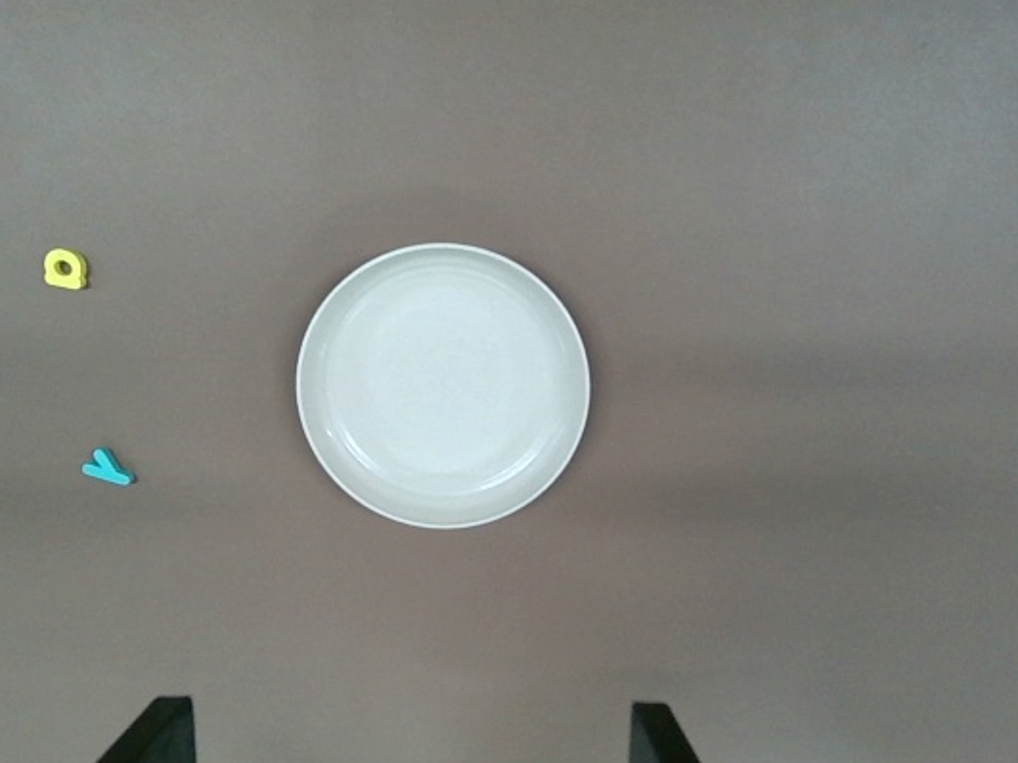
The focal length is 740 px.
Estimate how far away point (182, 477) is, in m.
0.55
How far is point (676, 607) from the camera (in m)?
0.58
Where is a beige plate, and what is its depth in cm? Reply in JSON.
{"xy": [442, 387], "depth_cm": 52.1}
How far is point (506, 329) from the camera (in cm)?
50.4
